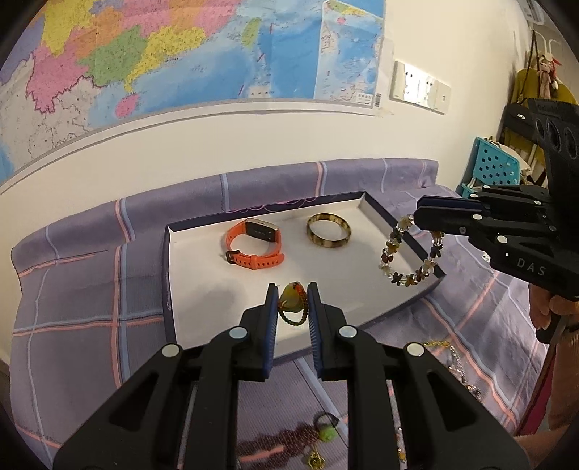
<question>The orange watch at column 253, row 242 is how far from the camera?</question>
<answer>27.4 centimeters.</answer>
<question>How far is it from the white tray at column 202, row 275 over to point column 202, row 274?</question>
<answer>0.2 centimeters.</answer>
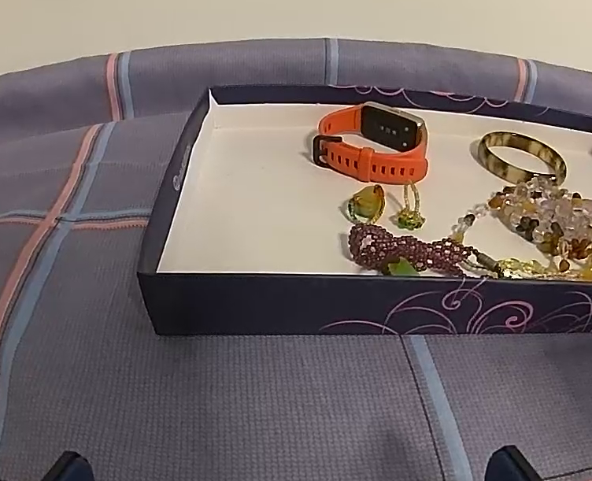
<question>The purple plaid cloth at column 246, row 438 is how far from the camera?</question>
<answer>14.7 centimeters.</answer>
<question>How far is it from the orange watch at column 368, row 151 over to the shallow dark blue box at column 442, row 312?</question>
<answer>11.3 centimeters.</answer>
